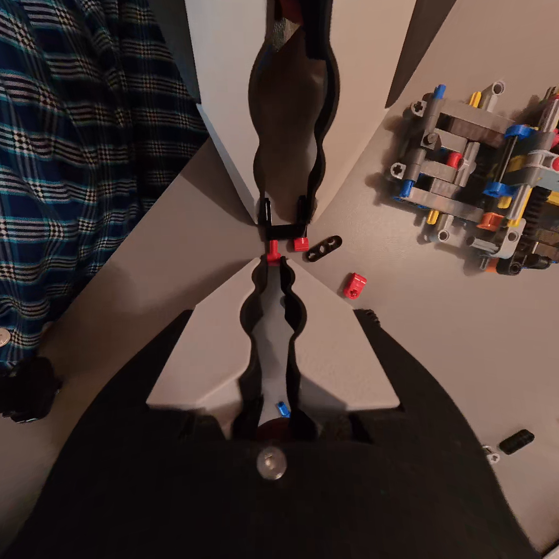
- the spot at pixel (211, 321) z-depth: 88 mm
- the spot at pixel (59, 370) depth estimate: 157 mm
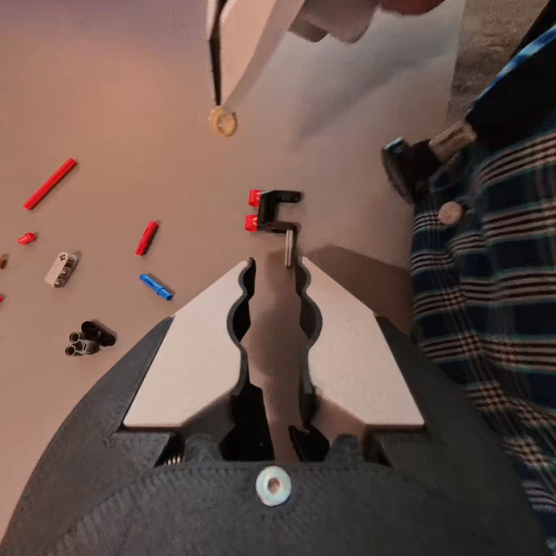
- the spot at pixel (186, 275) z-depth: 175 mm
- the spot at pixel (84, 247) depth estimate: 189 mm
